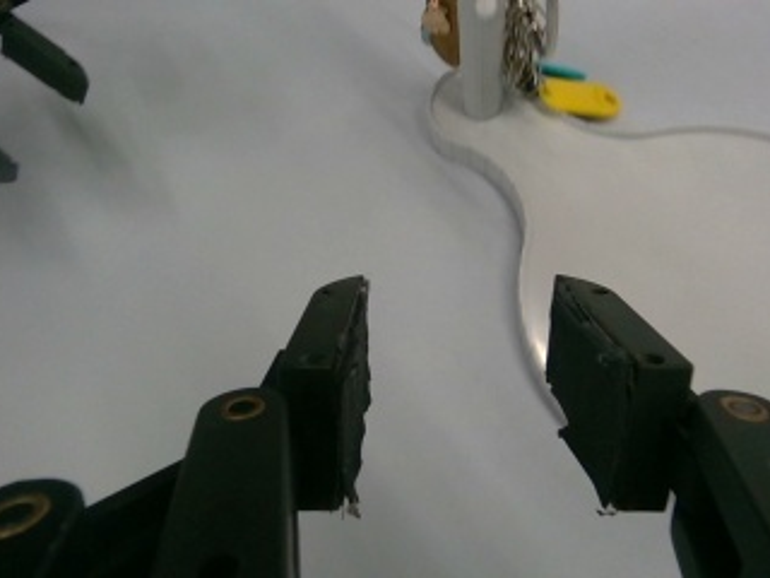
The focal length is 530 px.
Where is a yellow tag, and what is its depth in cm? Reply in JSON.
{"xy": [583, 99], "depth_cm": 26.5}
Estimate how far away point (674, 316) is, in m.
0.215
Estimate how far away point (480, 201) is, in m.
0.263
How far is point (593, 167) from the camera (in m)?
0.249
